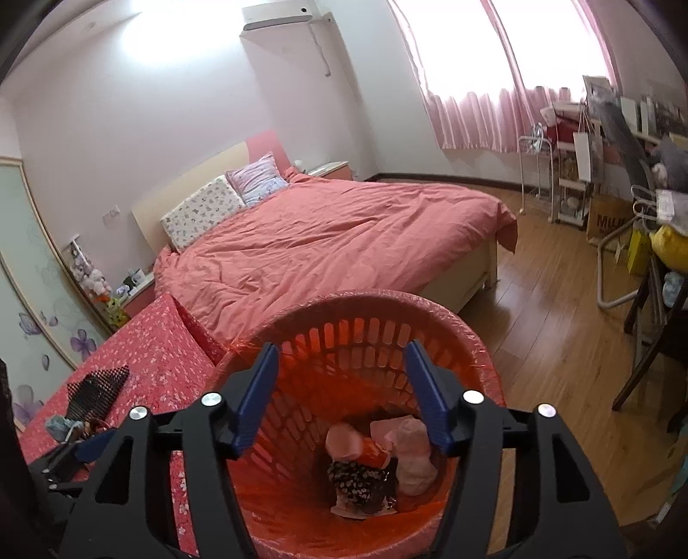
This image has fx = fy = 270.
* **distance from camera to the spot at <526, 127> (m):** 1.26
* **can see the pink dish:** 0
* **closer: the spot at <316, 238> or the basket seen at <473, 340>:** basket seen at <473, 340>
